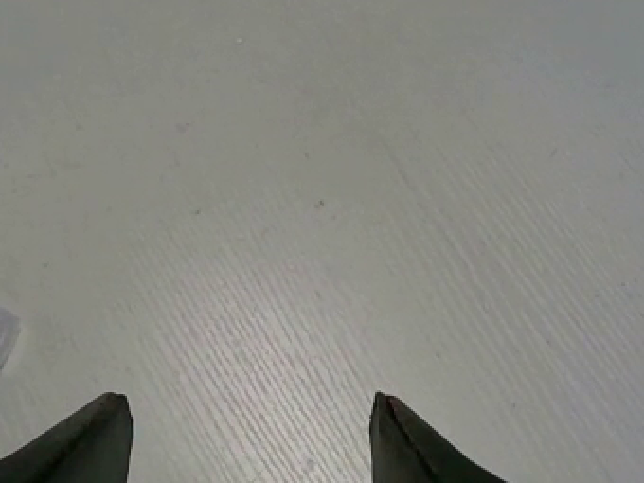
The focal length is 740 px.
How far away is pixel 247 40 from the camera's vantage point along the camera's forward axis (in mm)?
358

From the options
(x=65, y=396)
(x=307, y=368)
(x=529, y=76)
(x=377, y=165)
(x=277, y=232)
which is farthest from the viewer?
(x=529, y=76)

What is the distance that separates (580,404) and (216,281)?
16.0 centimetres

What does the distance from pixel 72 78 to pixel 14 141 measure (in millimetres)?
40

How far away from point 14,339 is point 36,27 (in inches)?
5.85

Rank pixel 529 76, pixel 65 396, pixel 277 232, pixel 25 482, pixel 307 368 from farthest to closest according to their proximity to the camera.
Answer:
pixel 529 76 > pixel 277 232 > pixel 307 368 > pixel 65 396 > pixel 25 482

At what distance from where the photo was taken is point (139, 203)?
314 mm

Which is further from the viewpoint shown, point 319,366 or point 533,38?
point 533,38

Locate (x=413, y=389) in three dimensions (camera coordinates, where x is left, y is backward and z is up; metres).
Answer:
(-0.037, -0.300, -0.060)

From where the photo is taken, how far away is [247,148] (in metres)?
0.333

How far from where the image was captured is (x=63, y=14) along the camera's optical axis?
1.138 feet

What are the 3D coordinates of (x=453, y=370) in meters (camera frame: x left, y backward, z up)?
(-0.054, -0.306, -0.054)

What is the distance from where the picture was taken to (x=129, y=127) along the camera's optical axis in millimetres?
328

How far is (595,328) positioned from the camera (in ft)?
1.069

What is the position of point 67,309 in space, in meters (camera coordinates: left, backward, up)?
(0.101, -0.289, -0.027)

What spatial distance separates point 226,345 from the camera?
0.294m

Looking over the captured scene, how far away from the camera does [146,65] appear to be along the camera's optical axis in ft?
1.124

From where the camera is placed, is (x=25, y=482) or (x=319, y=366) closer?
(x=25, y=482)

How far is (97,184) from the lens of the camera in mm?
314

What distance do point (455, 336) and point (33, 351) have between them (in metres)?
0.171

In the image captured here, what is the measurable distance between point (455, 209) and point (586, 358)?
3.38 inches

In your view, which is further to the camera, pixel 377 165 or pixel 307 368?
pixel 377 165

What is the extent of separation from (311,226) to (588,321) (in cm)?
12.7
